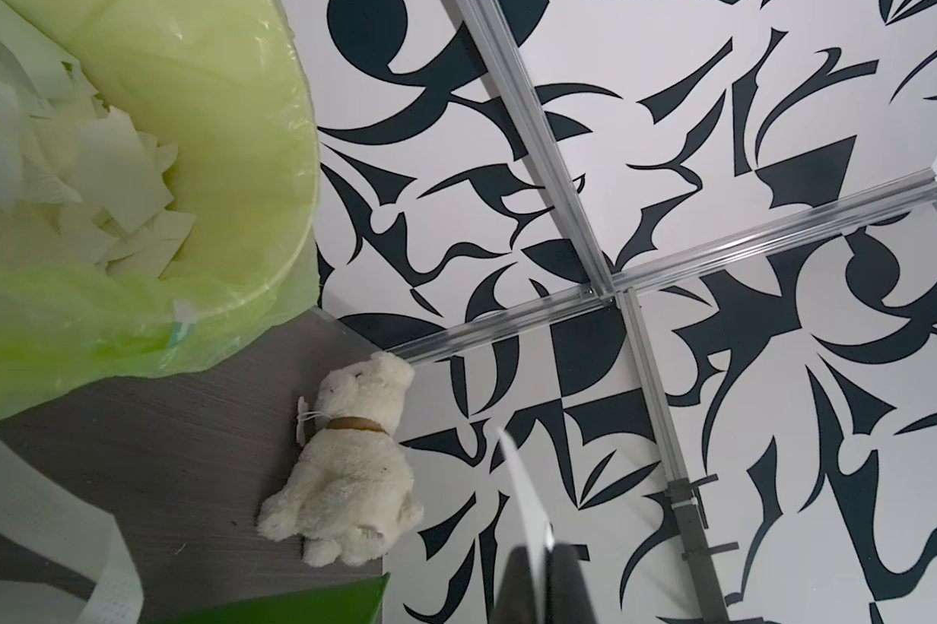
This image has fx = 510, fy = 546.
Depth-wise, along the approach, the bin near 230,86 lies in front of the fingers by 280 mm.
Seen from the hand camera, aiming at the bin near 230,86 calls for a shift up.
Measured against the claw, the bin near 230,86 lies left.
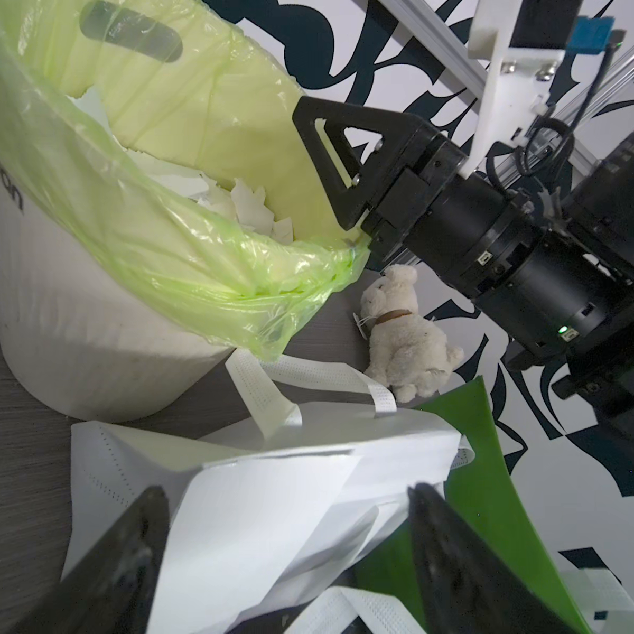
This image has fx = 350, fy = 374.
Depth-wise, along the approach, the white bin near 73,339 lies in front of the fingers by 136 mm.
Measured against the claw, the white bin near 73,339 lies left.
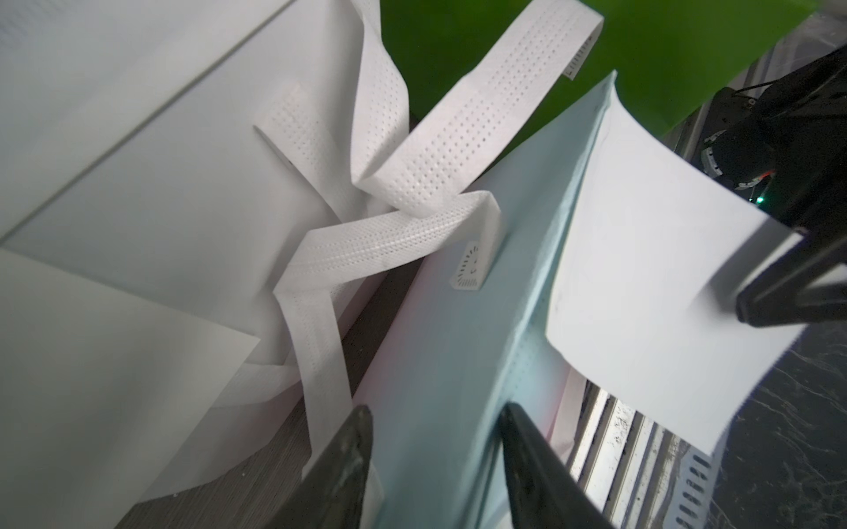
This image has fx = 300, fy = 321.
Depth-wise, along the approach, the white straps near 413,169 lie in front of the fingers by 36 mm.
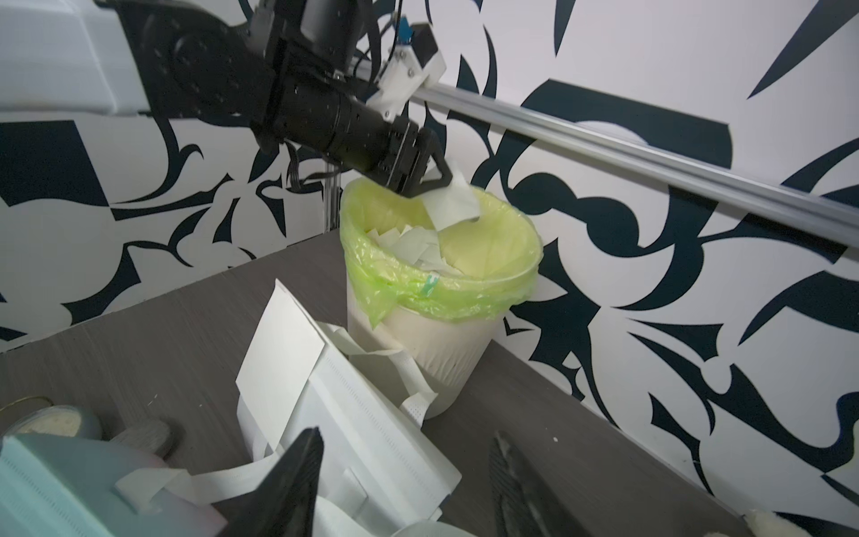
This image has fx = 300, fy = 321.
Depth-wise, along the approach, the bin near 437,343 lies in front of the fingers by 216 mm.
